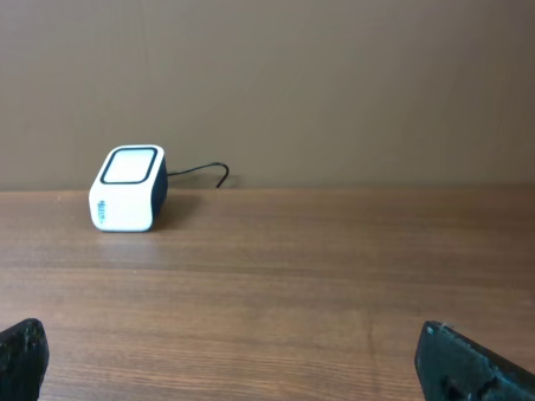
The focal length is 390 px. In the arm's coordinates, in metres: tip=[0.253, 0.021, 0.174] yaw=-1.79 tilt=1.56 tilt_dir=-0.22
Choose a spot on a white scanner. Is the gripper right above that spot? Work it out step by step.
White scanner: pixel (129, 188)
Spot straight below the gripper: below the picture
Offset right in the picture ≈ -0.151 m
Offset up in the picture ≈ 0.401 m
Picture right, in the arm's axes = (cos(yaw), sin(yaw)) = (cos(-1.79), sin(-1.79)) = (-0.217, -0.976)
Picture up, in the arm's axes = (-sin(yaw), cos(yaw)) = (0.976, -0.217)
Move = offset right × picture right + offset up × picture up = -0.151 × (-0.217, -0.976) + 0.401 × (0.976, -0.217) = (0.424, 0.060) m
Goal = tip + move = (0.253, 0.021) + (0.424, 0.060) = (0.677, 0.081) m
Length of the move = √(0.424² + 0.060²) = 0.428 m
Lined up (within 0.02 m)? 0.428 ≥ 0.02, so no
